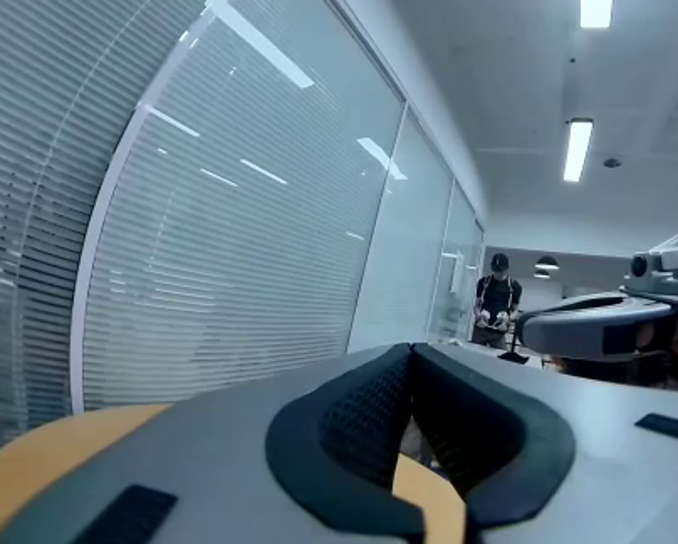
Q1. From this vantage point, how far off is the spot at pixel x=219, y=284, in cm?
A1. 84.5 centimeters.

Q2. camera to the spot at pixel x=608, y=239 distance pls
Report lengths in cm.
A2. 253.3 centimeters.

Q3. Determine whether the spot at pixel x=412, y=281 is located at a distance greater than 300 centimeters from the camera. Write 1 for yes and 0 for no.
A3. 0

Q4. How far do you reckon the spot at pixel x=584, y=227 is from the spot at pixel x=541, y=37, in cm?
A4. 303.7 centimeters.

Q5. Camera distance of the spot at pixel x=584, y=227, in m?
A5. 2.759 meters.

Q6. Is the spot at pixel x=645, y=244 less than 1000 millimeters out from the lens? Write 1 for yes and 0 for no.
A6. 0

